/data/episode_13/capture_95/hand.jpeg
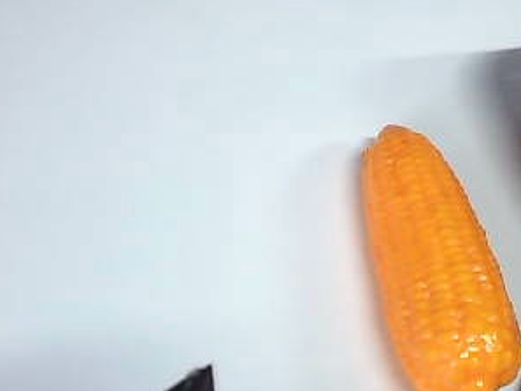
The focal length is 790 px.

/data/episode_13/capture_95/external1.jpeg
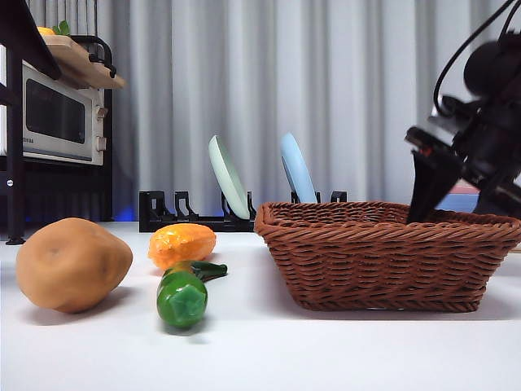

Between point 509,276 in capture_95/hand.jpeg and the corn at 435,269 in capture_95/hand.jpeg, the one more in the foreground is the corn at 435,269 in capture_95/hand.jpeg.
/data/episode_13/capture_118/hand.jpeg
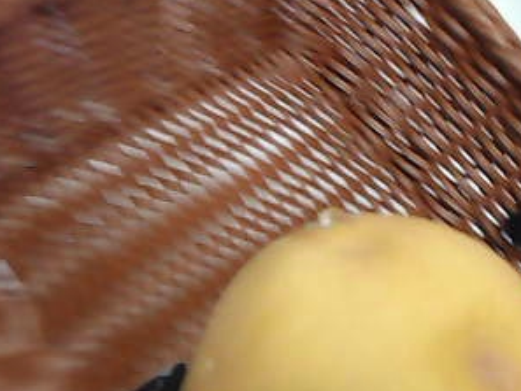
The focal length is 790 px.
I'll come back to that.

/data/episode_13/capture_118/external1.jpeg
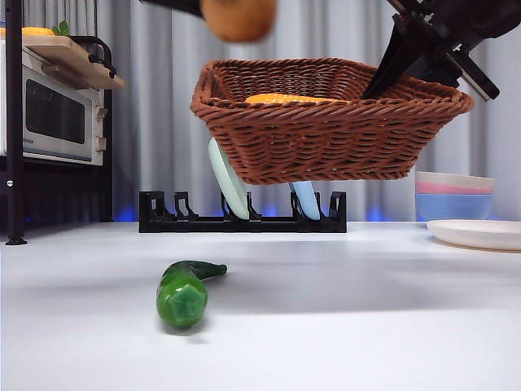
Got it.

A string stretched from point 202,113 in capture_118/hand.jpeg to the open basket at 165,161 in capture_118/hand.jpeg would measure 1.0 inches.
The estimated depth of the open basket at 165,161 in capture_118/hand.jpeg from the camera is 11.9 inches.
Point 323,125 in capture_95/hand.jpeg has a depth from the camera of 15.7 inches.
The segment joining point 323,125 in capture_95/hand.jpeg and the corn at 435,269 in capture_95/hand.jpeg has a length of 4.5 inches.
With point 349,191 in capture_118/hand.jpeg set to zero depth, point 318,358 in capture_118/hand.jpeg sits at -8.3 inches.
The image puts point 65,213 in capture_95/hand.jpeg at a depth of 13.5 inches.
